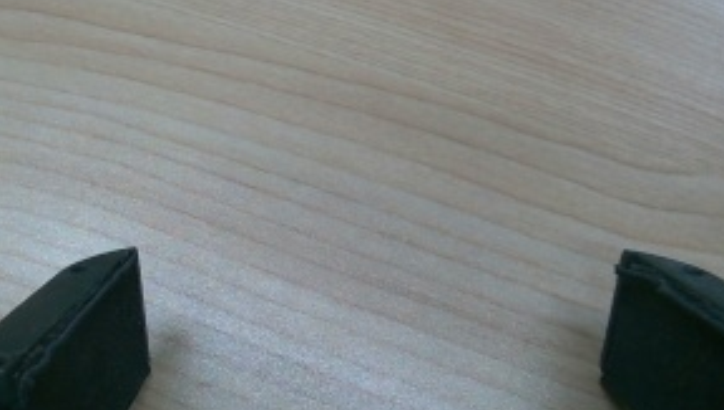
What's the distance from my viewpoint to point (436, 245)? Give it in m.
about 0.11m
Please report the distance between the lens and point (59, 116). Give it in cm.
about 12cm
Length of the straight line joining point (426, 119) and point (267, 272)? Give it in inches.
about 2in
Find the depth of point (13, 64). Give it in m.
about 0.13m
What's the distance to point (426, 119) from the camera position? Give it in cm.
about 13cm
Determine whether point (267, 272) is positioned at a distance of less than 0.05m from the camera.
no
